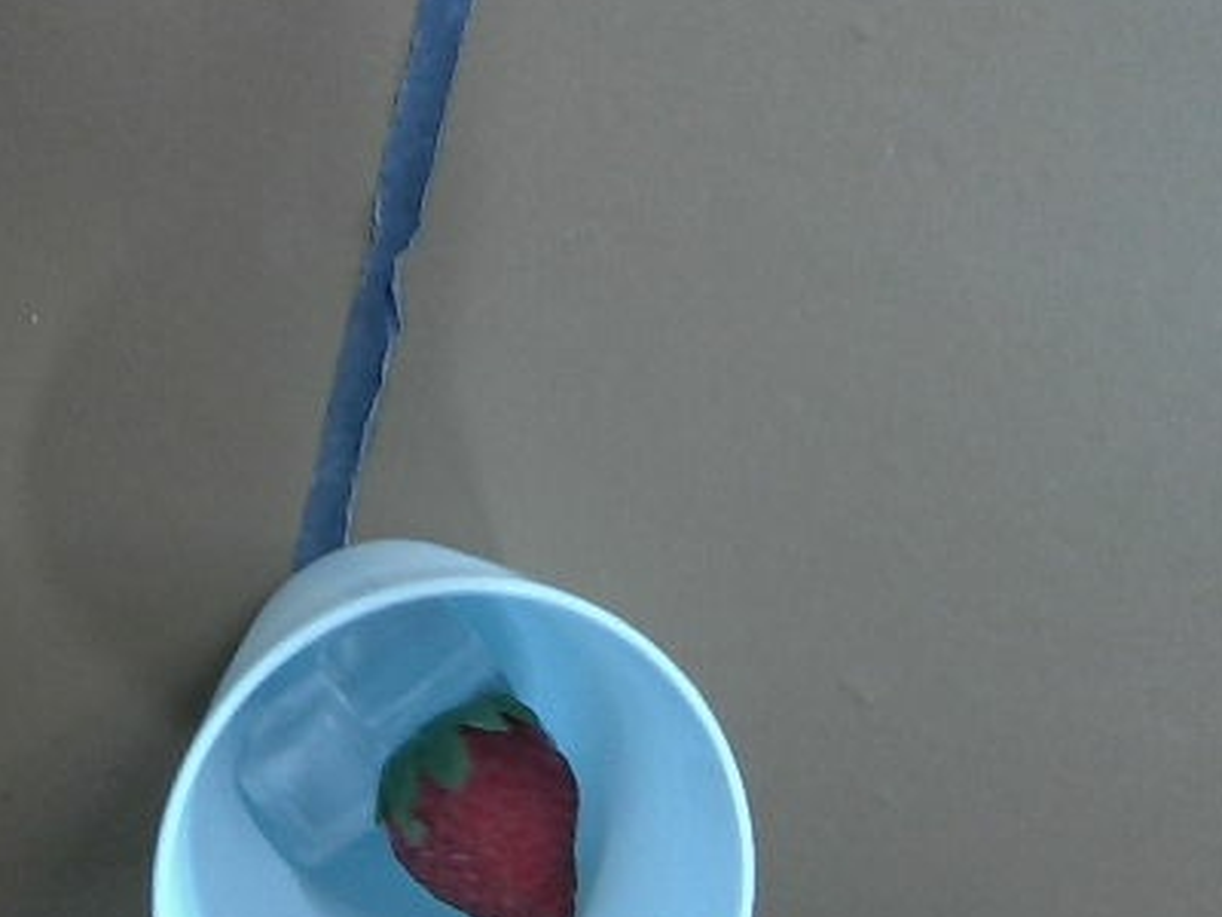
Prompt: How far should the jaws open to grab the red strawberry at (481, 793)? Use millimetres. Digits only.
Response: 38

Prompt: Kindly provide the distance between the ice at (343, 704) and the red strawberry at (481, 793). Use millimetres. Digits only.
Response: 31

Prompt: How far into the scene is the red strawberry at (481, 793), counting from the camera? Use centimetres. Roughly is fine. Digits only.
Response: 24

